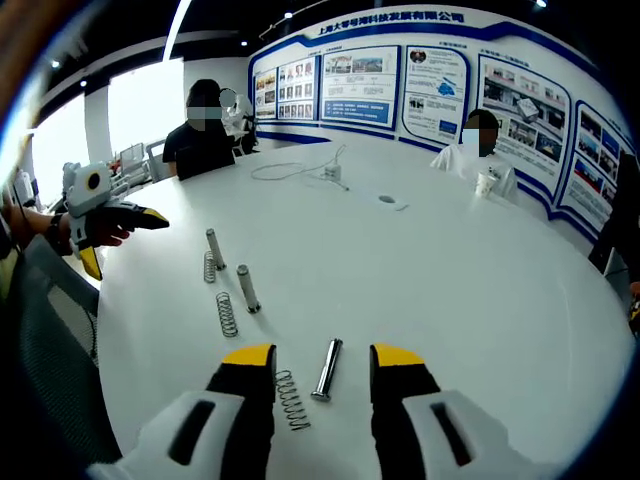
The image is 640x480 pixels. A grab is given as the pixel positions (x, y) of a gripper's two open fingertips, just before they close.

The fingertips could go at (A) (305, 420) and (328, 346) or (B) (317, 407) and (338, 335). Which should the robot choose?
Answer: B

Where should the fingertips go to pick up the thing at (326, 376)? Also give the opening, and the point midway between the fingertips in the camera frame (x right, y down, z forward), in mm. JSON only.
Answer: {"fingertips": [[309, 414], [345, 329]], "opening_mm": 90, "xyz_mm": [6, 105, 160]}

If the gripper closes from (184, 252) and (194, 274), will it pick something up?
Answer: No

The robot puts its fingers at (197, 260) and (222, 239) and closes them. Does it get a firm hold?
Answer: Yes

